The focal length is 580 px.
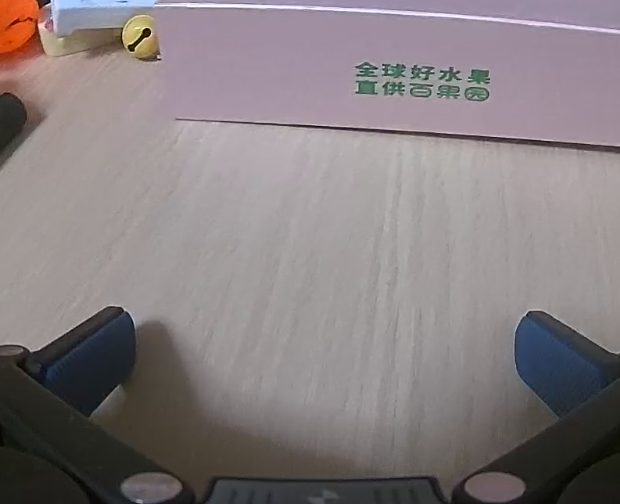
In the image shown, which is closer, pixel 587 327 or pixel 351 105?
pixel 587 327

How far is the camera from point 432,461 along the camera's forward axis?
5.17 inches

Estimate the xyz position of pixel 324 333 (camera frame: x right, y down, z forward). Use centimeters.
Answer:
(0.4, 2.2, 15.7)

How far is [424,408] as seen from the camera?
141 mm

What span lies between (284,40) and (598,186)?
124 millimetres

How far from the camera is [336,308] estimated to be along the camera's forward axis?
0.162 metres

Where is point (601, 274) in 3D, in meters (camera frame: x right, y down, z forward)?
(0.091, 0.009, 0.167)

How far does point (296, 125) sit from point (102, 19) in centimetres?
10.9

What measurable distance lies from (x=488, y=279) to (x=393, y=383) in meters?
0.045

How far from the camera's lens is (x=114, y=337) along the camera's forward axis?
0.386 feet

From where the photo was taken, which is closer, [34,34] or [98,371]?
[98,371]

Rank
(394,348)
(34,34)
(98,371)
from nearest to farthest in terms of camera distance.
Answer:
(98,371) → (394,348) → (34,34)

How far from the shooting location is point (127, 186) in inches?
7.72

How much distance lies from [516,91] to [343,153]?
0.216ft

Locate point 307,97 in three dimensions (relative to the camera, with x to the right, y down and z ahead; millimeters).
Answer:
(-1, -55, 205)

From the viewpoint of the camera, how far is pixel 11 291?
0.539 feet

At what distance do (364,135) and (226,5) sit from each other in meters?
0.070

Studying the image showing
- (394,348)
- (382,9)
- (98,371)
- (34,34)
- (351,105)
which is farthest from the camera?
(34,34)

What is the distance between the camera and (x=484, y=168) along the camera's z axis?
0.200 m

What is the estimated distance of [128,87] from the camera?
0.239 metres

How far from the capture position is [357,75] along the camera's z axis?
19.5cm

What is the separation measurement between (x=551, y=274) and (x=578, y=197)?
0.039 metres

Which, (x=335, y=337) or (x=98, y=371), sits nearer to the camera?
(x=98, y=371)
